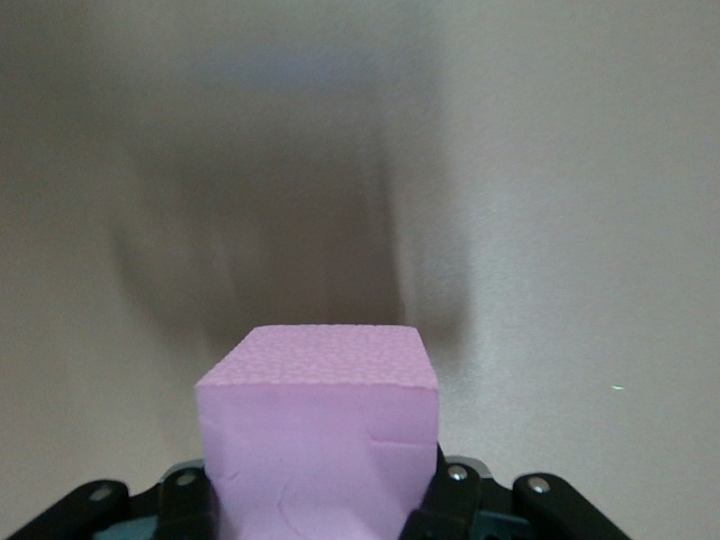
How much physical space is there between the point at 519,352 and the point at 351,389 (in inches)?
3.91

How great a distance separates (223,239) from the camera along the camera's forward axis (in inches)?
6.98

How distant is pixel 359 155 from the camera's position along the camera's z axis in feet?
0.559

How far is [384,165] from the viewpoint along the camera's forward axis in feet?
0.559

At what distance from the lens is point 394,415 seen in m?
0.105

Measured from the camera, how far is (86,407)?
191 millimetres

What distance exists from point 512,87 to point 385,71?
0.049 m

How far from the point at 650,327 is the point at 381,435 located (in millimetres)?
131

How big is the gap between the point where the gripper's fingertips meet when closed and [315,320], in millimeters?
44

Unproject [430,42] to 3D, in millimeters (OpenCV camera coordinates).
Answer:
(26, -87, 163)

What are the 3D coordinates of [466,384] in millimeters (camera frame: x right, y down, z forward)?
(43, 47, 181)

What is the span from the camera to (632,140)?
0.539ft

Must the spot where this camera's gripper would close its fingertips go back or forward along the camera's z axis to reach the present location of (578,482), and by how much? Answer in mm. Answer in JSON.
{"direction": "forward", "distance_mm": 20}

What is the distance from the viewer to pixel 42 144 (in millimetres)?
176

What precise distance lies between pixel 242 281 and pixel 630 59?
0.172 meters

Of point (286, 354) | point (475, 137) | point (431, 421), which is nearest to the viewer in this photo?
point (431, 421)

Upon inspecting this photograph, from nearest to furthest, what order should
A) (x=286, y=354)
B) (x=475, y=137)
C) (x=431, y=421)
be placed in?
1. (x=431, y=421)
2. (x=286, y=354)
3. (x=475, y=137)

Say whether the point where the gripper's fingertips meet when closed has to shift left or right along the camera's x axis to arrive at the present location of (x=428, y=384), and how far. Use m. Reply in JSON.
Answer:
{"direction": "right", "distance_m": 0.027}

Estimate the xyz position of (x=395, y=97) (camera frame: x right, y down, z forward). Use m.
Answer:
(0.013, -0.067, 0.167)

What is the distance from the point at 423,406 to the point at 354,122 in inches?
4.41

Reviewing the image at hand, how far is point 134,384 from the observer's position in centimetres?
18.8

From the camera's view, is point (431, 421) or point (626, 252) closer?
point (431, 421)

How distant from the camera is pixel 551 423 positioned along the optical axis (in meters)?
0.181

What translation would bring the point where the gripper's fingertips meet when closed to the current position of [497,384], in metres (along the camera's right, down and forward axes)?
(0.067, -0.013, 0.016)

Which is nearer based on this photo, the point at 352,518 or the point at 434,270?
the point at 352,518

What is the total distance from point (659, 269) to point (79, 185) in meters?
0.236
